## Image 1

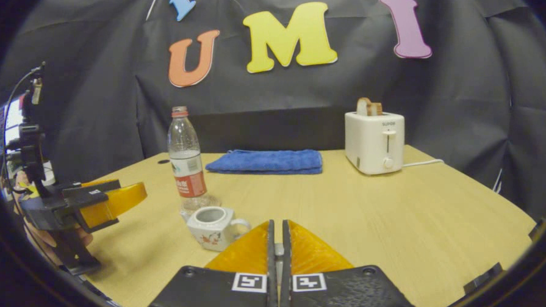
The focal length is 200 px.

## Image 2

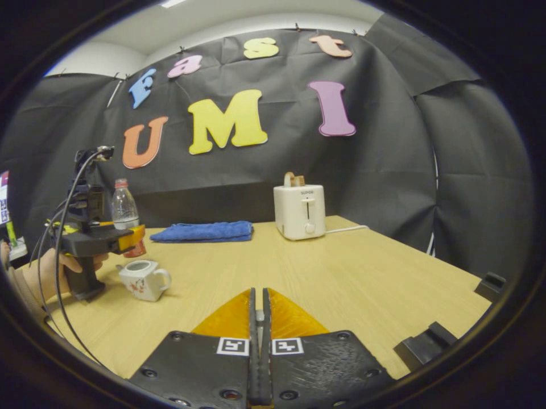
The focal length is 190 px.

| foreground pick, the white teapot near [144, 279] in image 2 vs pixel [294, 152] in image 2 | The white teapot near [144, 279] in image 2. |
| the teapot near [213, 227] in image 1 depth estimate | 216 mm. |
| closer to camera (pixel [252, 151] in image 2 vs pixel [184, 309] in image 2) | Pixel [184, 309] in image 2. |
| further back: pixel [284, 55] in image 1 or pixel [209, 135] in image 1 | Pixel [209, 135] in image 1. |
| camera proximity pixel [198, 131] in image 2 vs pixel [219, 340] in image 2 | Pixel [219, 340] in image 2. |
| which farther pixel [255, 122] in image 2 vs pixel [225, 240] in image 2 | Pixel [255, 122] in image 2. |
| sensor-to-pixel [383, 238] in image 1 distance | 227 mm. |
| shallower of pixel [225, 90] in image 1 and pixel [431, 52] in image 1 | Pixel [431, 52] in image 1. |
